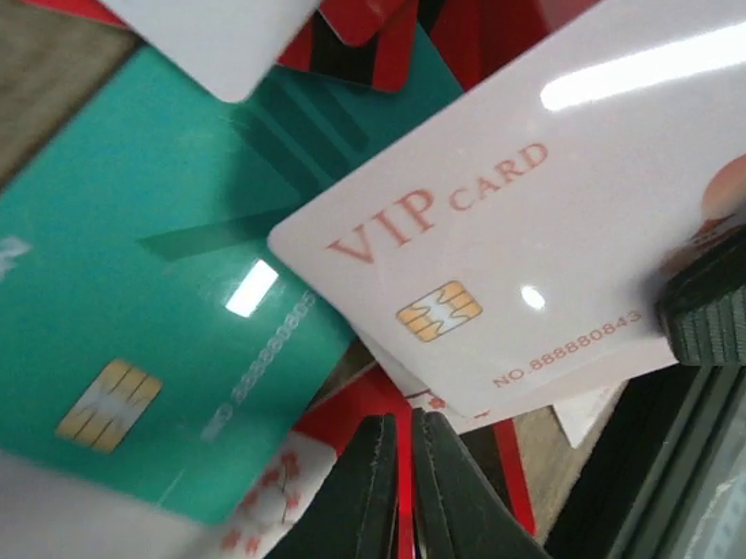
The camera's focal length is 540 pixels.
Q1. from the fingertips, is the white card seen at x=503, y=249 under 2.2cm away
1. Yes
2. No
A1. 2. No

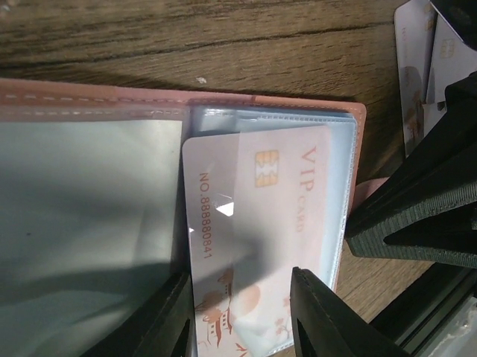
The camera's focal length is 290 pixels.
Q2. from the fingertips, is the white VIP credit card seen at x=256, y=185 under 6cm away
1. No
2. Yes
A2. 2. Yes

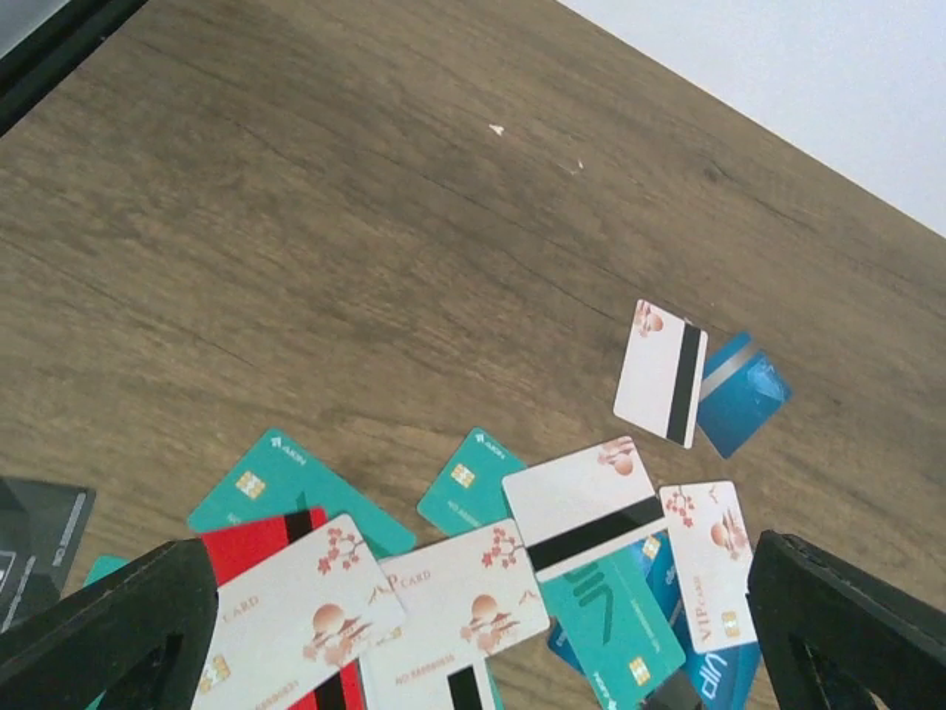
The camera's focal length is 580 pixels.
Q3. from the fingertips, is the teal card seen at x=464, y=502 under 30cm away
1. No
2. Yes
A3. 2. Yes

